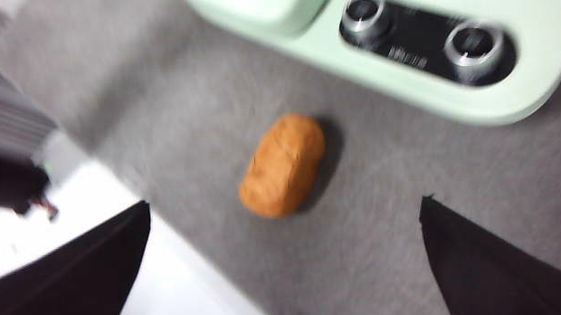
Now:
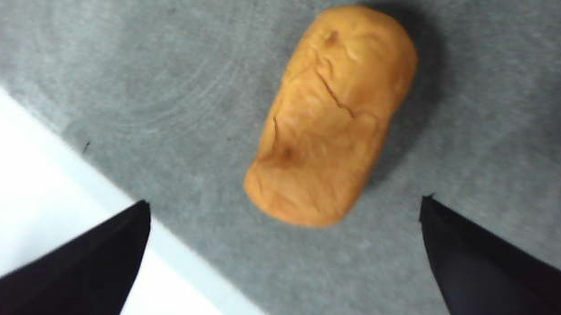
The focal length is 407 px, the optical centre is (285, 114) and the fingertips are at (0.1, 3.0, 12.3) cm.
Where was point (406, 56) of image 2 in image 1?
[318, 136]
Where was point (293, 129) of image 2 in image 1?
[262, 161]
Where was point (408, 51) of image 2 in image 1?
[319, 134]
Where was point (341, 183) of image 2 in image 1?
[281, 183]
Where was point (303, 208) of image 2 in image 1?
[264, 197]
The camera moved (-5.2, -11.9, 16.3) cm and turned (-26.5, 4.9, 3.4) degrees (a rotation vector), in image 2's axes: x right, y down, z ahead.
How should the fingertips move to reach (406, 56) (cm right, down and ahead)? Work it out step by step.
Same point in image 1: (318, 136)
Lens distortion: small
Corrected for the turn = (318, 136) rotated by (26.5, -4.9, -3.4) degrees = (279, -63)
Disparity in x = 279 - 406 = -127 px
Pixels from centre = 279 - 285 = -6 px
Depth = (focal length * move right - pixels from centre * move ahead) / disparity = (407 * (-5.2) - (-6) * 16.3) / (-127) = (-2116.4 - (-97.8)) / (-127) = -2018.6 / (-127) = 15.9 cm
Right of the camera = (x - centre x) * depth / focal length = (406 - 285) * 15.9 / 407 = 4.7 cm
Down from the camera = (y - centre y) * depth / focal length = (56 - 114) * 15.9 / 407 = -2.3 cm
From the fingertips = (right, down, depth) - fingertips = (4.7, -2.3, 15.9) - (0.1, 3.0, 12.3) = (4.6, -5.3, 3.6) cm
Between the fingers? no
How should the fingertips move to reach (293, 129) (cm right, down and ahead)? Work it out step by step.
Same point in image 1: (262, 161)
Lens distortion: small
Corrected for the turn = (262, 161) rotated by (26.5, -4.9, -3.4) degrees = (221, -31)
Disparity in y = -31 - 129 = -160 px
Pixels from centre = -31 - 114 = -145 px
Depth = (focal length * move down - pixels from centre * move ahead) / disparity = (407 * (-11.9) - (-145) * 16.3) / (-160) = (-4843.3 - (-2363.5)) / (-160) = -2479.8 / (-160) = 15.5 cm
Right of the camera = (x - centre x) * depth / focal length = (293 - 285) * 15.5 / 407 = 0.3 cm
Down from the camera = (y - centre y) * depth / focal length = (129 - 114) * 15.5 / 407 = 0.6 cm
From the fingertips = (right, down, depth) - fingertips = (0.3, 0.6, 15.5) - (0.1, 3.0, 12.3) = (0.2, -2.4, 3.2) cm
Between the fingers? no
